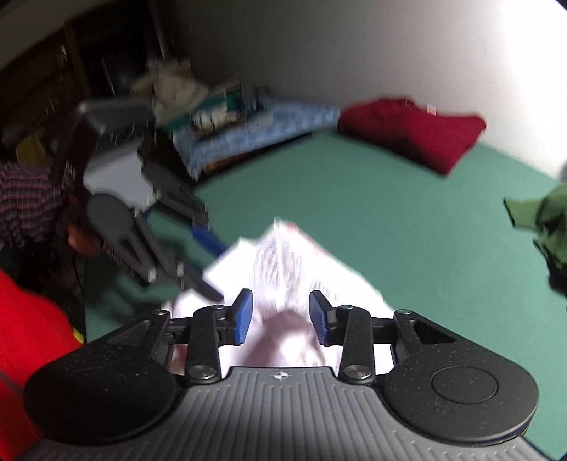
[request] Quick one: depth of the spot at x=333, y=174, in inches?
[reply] 15.1 in
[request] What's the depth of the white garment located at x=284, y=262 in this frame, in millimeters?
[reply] 225 mm
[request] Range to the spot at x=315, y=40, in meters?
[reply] 0.732 m
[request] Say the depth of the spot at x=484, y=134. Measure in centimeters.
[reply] 42.1 cm
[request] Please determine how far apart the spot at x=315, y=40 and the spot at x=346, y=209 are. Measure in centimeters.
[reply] 74.6 cm
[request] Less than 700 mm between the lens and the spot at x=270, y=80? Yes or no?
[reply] No
